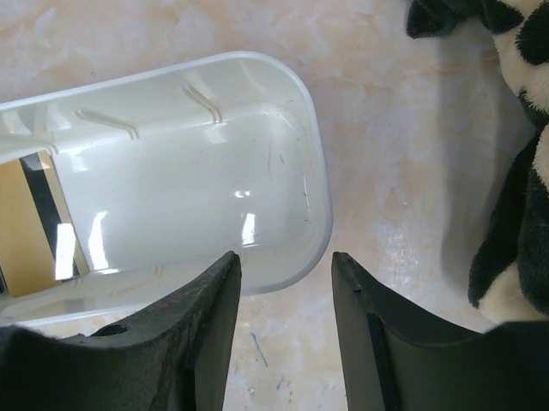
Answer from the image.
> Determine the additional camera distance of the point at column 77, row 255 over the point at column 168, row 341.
18.4 cm.
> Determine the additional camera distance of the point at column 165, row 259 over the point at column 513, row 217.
5.9 cm.
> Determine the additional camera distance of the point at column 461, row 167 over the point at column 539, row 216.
7.2 cm.
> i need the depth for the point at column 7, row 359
3.4 cm.
